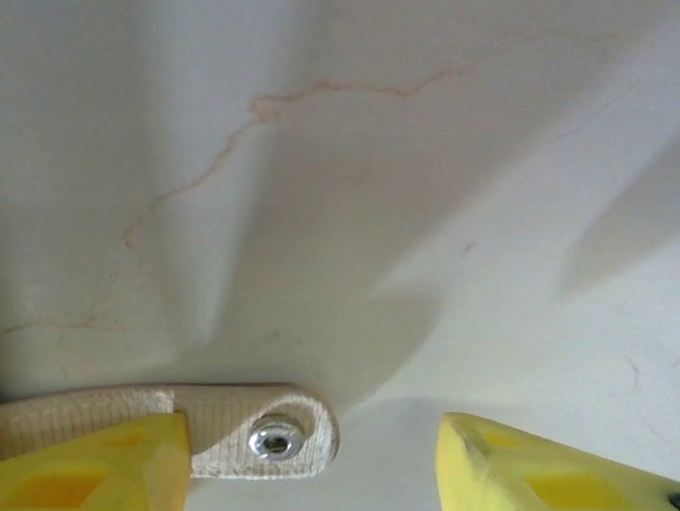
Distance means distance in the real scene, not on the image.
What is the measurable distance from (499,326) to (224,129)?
6.1 cm

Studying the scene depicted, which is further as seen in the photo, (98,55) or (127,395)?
(127,395)

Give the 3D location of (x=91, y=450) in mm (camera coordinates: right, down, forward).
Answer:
(-37, 29, 73)

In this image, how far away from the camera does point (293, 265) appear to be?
82 millimetres

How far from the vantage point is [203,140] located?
2.78 inches

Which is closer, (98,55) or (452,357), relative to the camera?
(98,55)

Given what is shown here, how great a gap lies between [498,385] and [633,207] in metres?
0.041

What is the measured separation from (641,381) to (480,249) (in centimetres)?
5.3

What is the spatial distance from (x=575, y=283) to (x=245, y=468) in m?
0.070

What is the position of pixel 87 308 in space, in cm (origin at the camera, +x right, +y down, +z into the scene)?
(-4.0, 0.8, 7.8)

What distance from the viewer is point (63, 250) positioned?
7.3cm

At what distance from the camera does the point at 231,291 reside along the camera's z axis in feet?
0.268

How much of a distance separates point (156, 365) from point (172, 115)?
4.2cm

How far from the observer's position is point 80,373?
8.3 cm

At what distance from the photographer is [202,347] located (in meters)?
0.085

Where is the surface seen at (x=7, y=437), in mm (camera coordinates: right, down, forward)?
(-57, 31, 83)

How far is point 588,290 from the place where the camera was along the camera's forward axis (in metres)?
0.097

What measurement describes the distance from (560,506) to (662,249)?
0.166ft

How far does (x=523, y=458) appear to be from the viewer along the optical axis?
0.074 metres

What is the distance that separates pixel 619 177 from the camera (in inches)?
3.45

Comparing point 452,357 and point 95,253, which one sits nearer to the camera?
point 95,253
